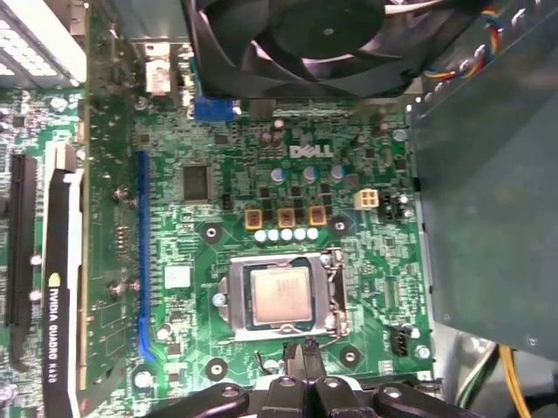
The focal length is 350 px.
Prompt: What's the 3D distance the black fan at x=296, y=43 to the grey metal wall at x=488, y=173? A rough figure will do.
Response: About 0.11 m

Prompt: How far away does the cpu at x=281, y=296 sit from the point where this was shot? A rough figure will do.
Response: About 0.19 m

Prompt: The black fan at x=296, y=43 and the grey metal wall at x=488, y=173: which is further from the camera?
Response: The grey metal wall

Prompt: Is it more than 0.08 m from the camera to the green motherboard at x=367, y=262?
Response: Yes

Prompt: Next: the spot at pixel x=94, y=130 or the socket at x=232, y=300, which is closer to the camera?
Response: The spot at pixel x=94, y=130

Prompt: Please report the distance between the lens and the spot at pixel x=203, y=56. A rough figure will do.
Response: About 0.13 m

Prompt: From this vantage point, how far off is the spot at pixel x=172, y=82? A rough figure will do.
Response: About 0.19 m

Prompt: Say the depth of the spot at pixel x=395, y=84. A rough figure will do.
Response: About 0.15 m

